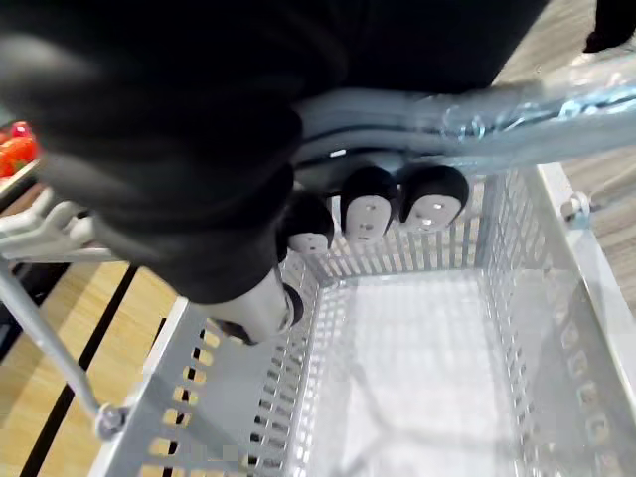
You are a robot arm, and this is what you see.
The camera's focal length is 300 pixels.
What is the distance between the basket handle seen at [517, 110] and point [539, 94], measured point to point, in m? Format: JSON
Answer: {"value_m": 0.005}
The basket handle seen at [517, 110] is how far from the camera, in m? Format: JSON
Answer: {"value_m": 0.070}
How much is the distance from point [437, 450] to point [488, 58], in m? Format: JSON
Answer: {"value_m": 0.323}
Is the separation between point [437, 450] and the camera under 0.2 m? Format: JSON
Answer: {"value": false}
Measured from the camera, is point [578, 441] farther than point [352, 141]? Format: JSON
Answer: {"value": true}
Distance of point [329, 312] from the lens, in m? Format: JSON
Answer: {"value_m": 0.397}
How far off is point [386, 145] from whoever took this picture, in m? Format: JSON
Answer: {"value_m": 0.082}
